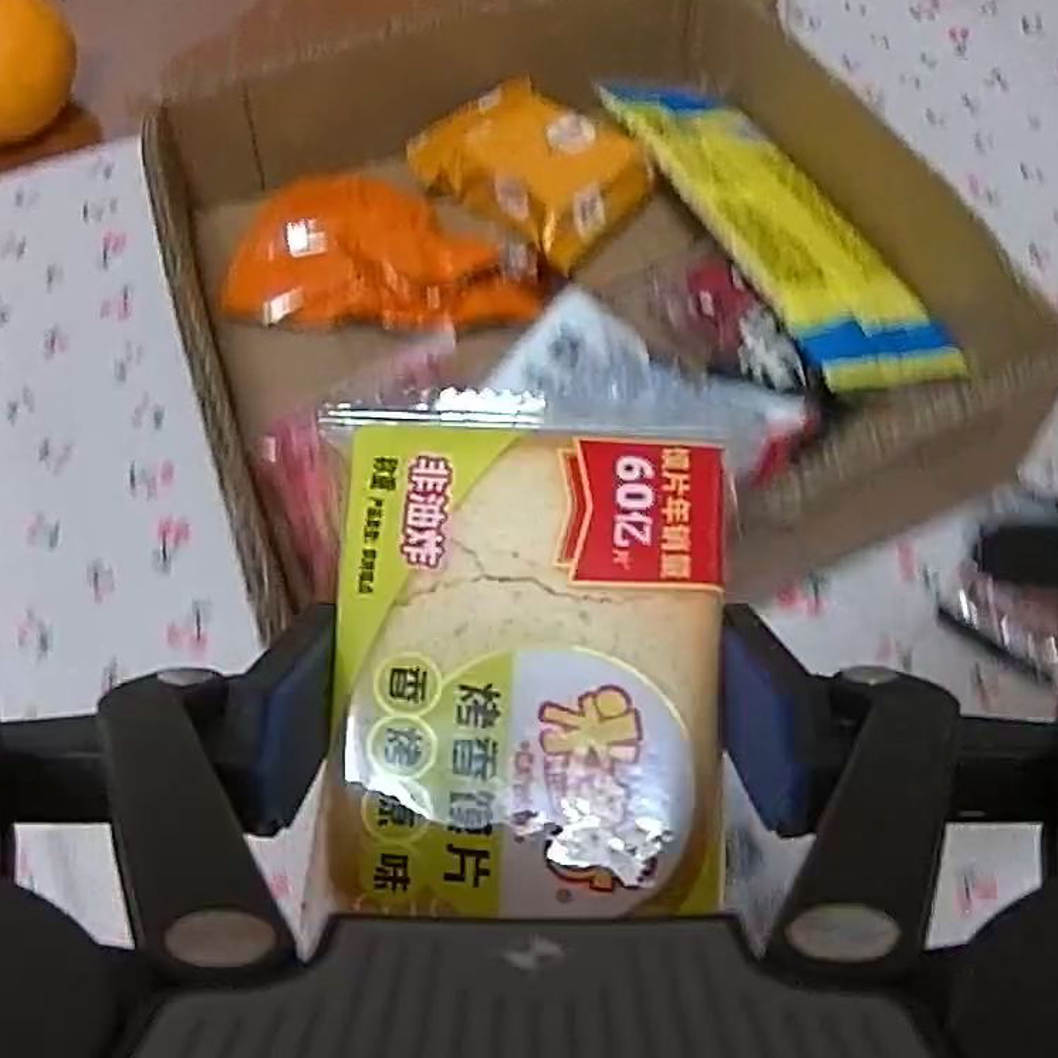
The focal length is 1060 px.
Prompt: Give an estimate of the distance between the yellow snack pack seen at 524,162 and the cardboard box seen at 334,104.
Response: 8.3 cm

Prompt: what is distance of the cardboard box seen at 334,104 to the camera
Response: 41.1 cm

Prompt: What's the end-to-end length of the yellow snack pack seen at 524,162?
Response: 8.1 cm

